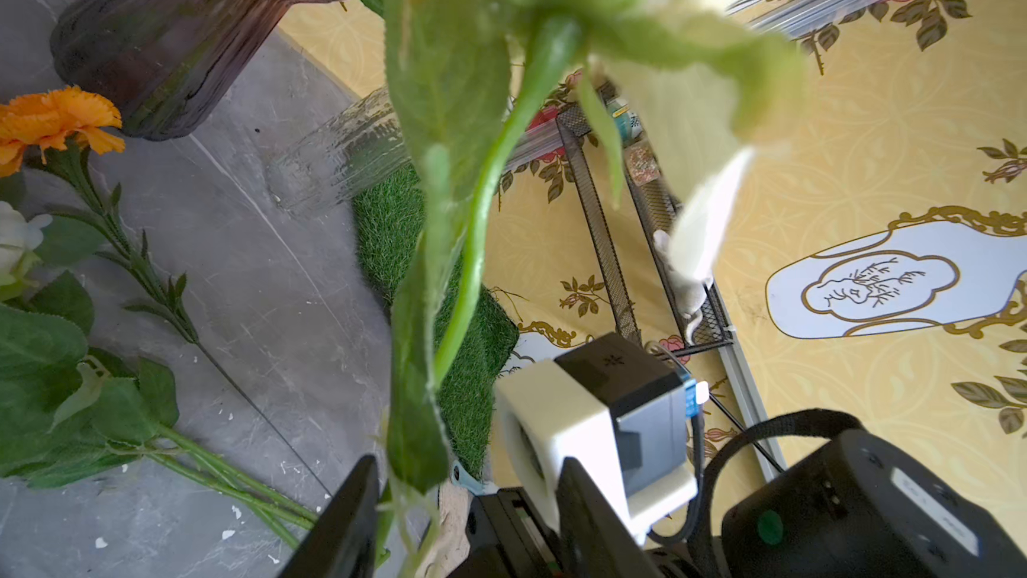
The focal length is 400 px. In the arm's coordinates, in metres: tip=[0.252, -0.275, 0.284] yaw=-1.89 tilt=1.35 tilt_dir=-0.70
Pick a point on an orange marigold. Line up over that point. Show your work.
Orange marigold: at (45, 124)
Where the gripper would land: (3, 540)
Error right in the picture ~ -0.099 m, after correcting for the viewing angle (in raw pixels, the point is right of the landing spot)
Error up in the picture ~ 0.187 m
Picture right, in the arm's axes = (cos(yaw), sin(yaw)) = (cos(-1.89), sin(-1.89)) = (-0.314, -0.949)
Picture up, in the arm's axes = (-sin(yaw), cos(yaw)) = (0.949, -0.314)
Move = error right * picture right + error up * picture up = -0.099 * (-0.314, -0.949) + 0.187 * (0.949, -0.314) = (0.209, 0.035) m
Target = tip + move = (0.252, -0.275) + (0.209, 0.035) = (0.461, -0.240) m
Length of the move = sqrt(0.209**2 + 0.035**2) = 0.212 m
Already lined up (within 0.02 m)? 0.212 >= 0.02, so no
